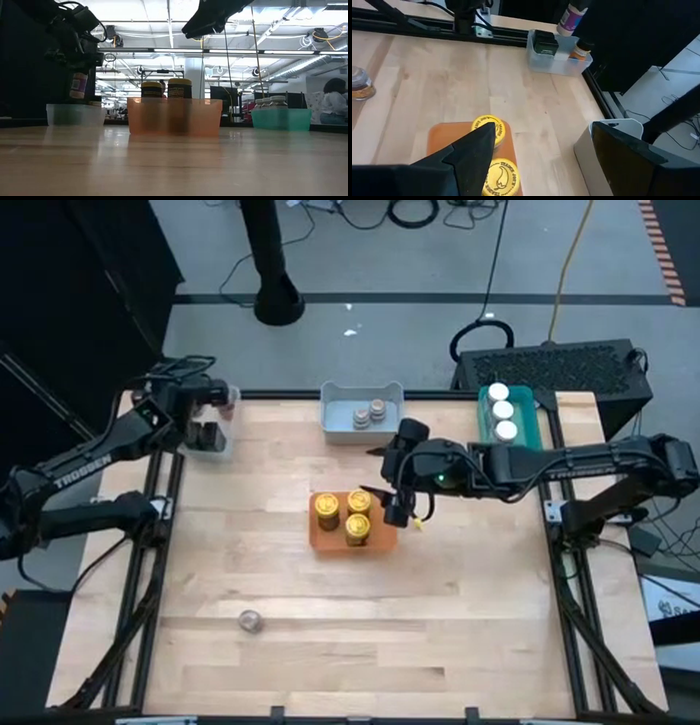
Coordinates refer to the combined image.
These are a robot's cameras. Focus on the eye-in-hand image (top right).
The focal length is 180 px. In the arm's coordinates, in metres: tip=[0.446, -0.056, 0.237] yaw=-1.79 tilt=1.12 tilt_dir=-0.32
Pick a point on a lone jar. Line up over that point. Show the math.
Lone jar: at (358, 84)
Where the gripper would land: (513, 190)
Gap right in the image ≈ -0.281 m
Gap up in the image ≈ 0.169 m
Image right, in the arm's axes = (cos(yaw), sin(yaw)) = (cos(-1.79), sin(-1.79)) = (-0.217, -0.976)
Image up, in the arm's axes = (-sin(yaw), cos(yaw)) = (0.976, -0.217)
Move = gap right · image right + gap up · image up = -0.281 · (-0.217, -0.976) + 0.169 · (0.976, -0.217) = (0.226, 0.238) m
Target = tip + move = (0.446, -0.056) + (0.226, 0.238) = (0.672, 0.182) m
Distance to move = √(0.226² + 0.238²) = 0.328 m
Lined up to begin with (within 0.02 m)? 0.328 ≥ 0.02, so no
